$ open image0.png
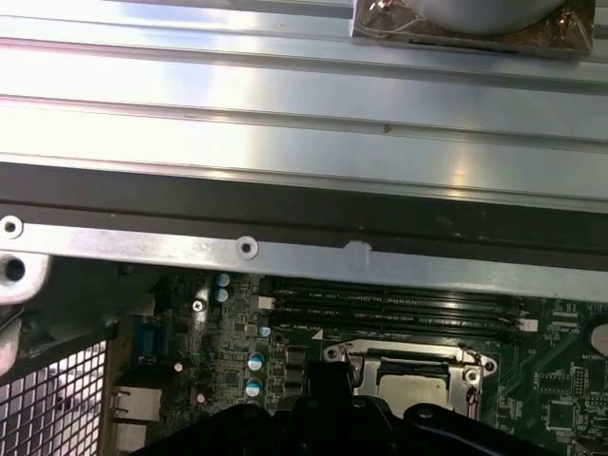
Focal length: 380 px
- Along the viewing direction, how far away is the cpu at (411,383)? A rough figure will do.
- The camera depth at the cpu at (411,383) is 215 millimeters.
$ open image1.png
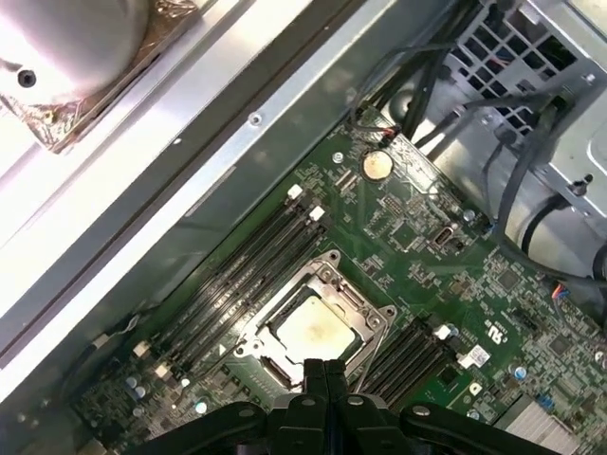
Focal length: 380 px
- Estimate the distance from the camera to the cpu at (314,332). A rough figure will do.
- The range from the camera to the cpu at (314,332) is 256 millimeters.
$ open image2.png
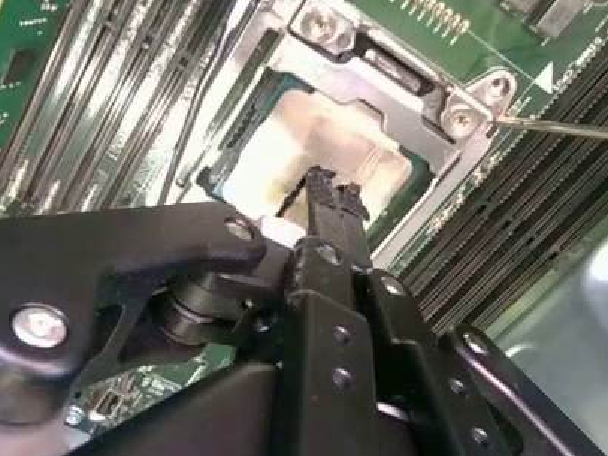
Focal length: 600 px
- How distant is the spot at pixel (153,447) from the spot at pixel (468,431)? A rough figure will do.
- The segment joining the spot at pixel (468,431) and the spot at pixel (153,447) has a length of 45 millimeters.
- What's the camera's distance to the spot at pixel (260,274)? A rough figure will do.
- The camera is separated from the spot at pixel (260,274) by 114 millimeters.
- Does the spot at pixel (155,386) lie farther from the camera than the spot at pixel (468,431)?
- yes
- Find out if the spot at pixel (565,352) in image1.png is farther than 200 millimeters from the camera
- yes
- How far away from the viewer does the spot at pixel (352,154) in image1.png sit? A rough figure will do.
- The z-distance from the camera to the spot at pixel (352,154) in image1.png is 266 millimeters.
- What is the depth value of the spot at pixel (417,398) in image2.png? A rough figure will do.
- The camera is separated from the spot at pixel (417,398) in image2.png by 92 millimeters.
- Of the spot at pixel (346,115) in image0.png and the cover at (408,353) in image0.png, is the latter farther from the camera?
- no
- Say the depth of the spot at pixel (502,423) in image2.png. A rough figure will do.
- The spot at pixel (502,423) in image2.png lies at roughly 107 millimeters from the camera.
